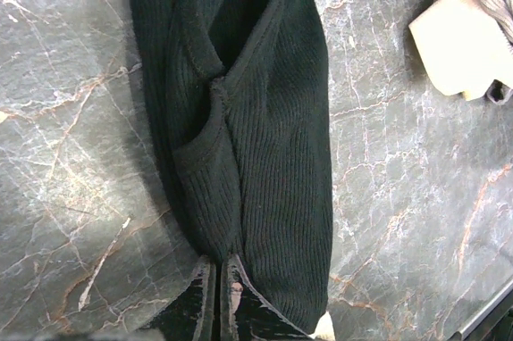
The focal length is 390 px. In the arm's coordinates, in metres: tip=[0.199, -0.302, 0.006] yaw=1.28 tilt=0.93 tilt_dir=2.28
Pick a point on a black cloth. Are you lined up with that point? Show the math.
Black cloth: pixel (234, 53)
Where the gripper would land if lowered vertically: (209, 260)
Gap right in the picture ≈ 0.007 m
Gap up in the picture ≈ 0.078 m
Picture right, in the arm's axes = (cos(yaw), sin(yaw)) = (cos(1.28), sin(1.28)) = (0.287, 0.958)
Picture up, in the arm's axes = (-sin(yaw), cos(yaw)) = (-0.958, 0.287)
Move = gap right × picture right + gap up × picture up = 0.007 × (0.287, 0.958) + 0.078 × (-0.958, 0.287) = (-0.073, 0.029) m
Goal = tip + move = (0.199, -0.302) + (-0.073, 0.029) = (0.126, -0.273) m
Distance to move = √((-0.073)² + 0.029²) = 0.079 m
Lined up (within 0.02 m)? 0.079 ≥ 0.02, so no
